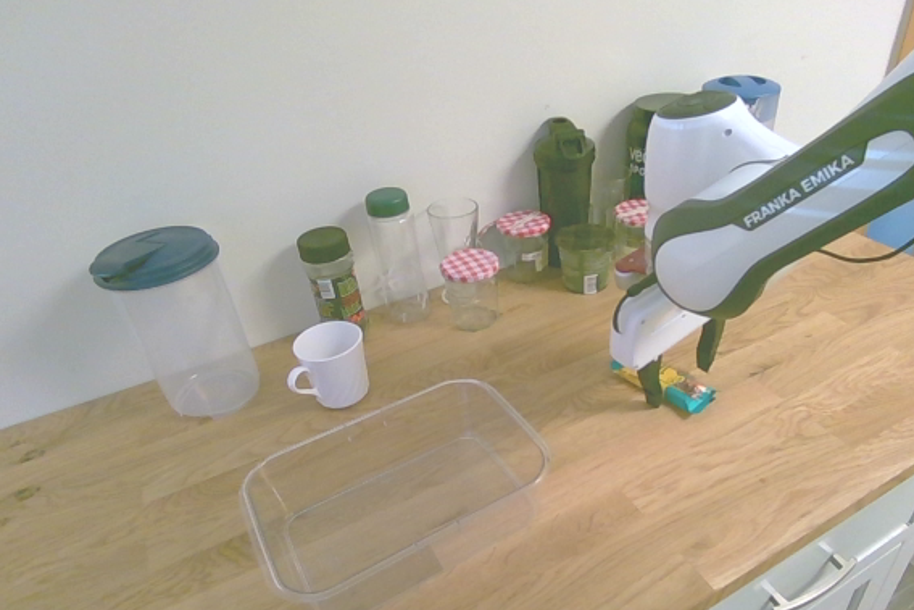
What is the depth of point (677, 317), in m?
0.66
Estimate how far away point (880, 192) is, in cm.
36.8
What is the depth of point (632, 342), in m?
0.64
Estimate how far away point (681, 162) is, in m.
0.54
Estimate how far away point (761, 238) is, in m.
0.43
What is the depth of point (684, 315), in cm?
66.8
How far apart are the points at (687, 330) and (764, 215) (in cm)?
27.4
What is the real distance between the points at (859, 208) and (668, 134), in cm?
20.4
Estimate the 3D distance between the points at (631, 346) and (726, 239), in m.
0.20
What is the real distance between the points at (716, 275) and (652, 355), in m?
0.21
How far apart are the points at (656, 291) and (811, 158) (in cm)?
26.3
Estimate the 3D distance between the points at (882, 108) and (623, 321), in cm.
31.4
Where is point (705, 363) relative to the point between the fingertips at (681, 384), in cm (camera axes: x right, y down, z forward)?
3.2, -2.6, 0.6
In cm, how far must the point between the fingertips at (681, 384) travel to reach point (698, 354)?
4.5
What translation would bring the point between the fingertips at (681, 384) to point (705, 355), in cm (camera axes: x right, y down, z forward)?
2.9, -3.6, -0.2
